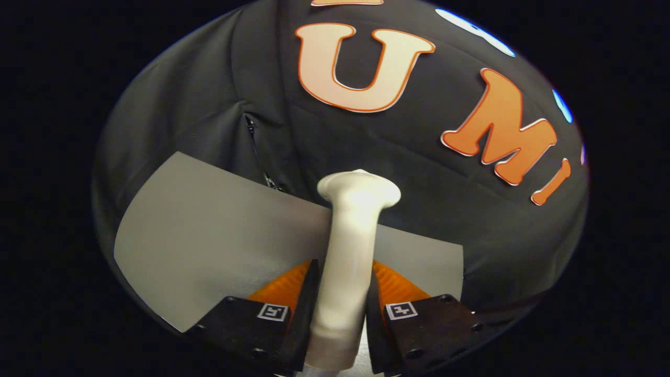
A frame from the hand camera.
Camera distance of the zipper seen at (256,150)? 670 mm
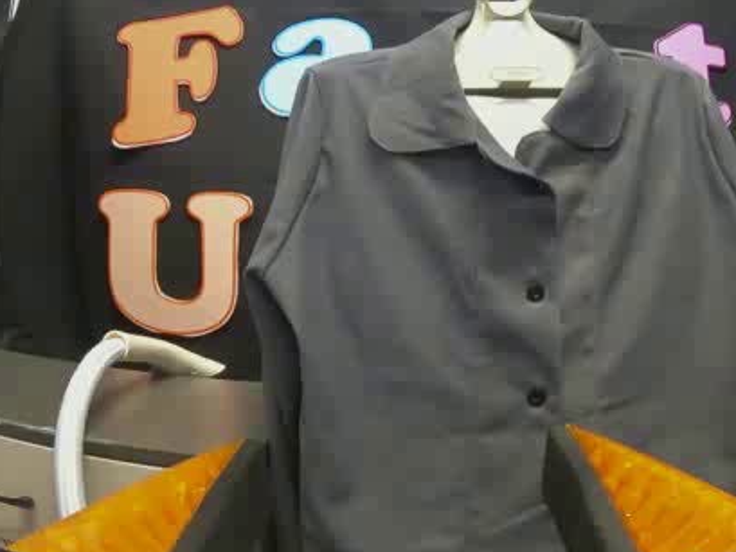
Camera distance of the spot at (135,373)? 747 mm
